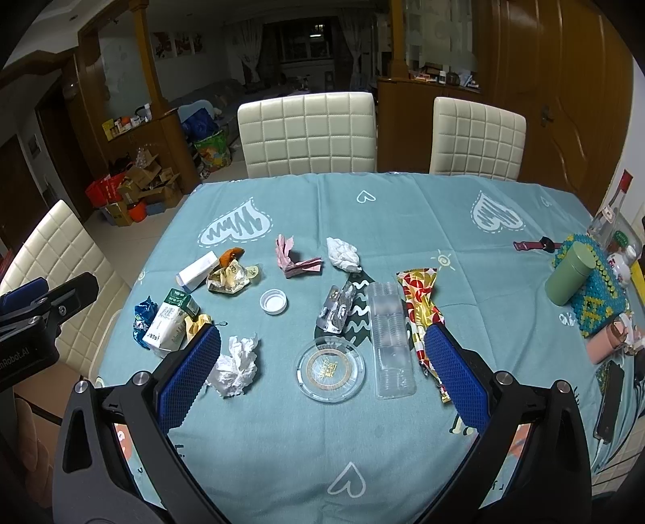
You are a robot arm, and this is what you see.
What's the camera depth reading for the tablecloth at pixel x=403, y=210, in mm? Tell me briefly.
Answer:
It's 504 mm away.
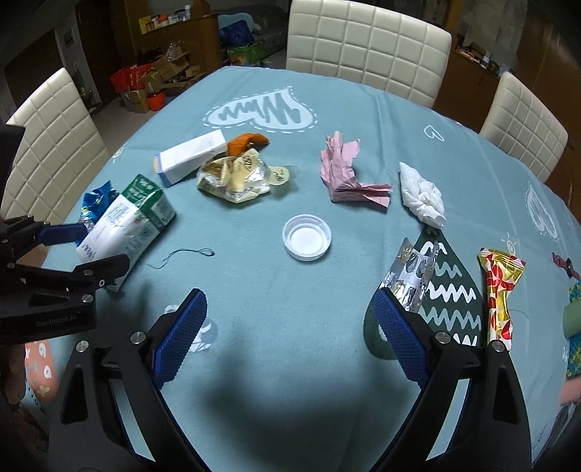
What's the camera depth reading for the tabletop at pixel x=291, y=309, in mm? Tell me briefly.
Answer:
It's 165 mm away.
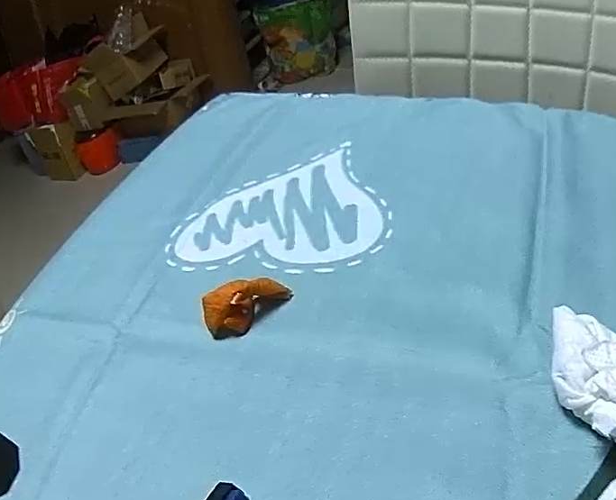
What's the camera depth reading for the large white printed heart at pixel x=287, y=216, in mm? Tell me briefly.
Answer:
It's 409 mm away.
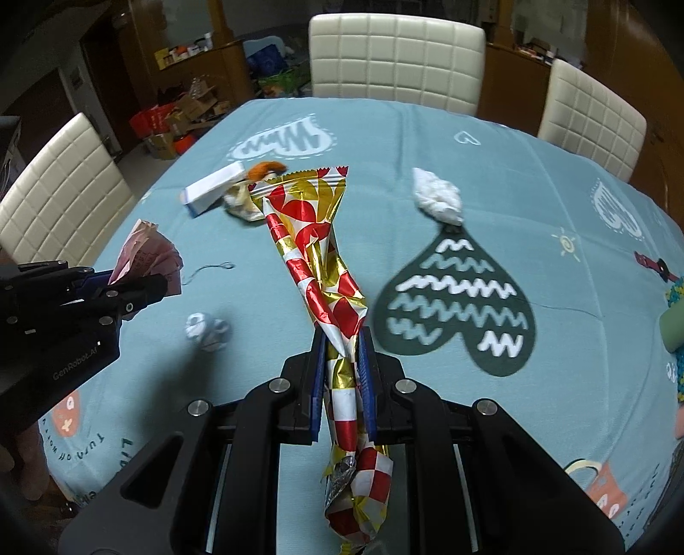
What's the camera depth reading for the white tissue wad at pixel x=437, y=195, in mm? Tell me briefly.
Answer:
It's 237 mm away.
